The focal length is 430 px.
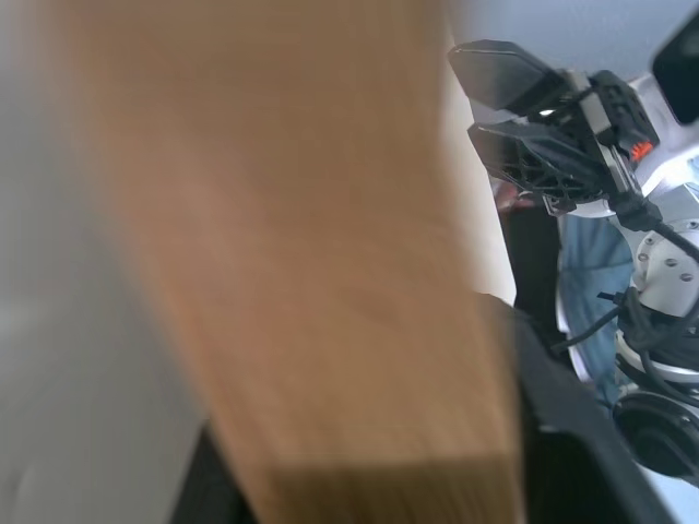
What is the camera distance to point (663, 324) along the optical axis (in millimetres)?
269

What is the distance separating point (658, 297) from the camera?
273mm

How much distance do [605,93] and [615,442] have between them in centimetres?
17.9

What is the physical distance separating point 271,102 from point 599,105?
0.19 metres

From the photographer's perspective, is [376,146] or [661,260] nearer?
[376,146]

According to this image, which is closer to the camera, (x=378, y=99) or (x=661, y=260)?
(x=378, y=99)

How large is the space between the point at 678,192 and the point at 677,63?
10.2 centimetres

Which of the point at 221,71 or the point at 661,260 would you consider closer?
the point at 221,71

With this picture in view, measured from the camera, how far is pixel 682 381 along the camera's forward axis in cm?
26.6

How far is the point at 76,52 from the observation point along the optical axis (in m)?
0.06

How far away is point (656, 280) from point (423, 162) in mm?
287

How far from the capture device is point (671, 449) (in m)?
0.27

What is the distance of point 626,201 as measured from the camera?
0.20m

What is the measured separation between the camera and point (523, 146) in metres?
0.19

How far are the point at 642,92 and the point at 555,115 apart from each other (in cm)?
3.7

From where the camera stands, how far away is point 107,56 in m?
0.06

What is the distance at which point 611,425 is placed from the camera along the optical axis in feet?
0.22

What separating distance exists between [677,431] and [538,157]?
210 mm

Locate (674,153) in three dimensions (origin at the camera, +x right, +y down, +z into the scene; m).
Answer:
(0.142, -0.049, 0.186)

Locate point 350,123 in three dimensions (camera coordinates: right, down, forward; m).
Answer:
(0.000, -0.019, 0.057)

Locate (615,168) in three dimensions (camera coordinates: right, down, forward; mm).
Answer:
(121, -43, 193)
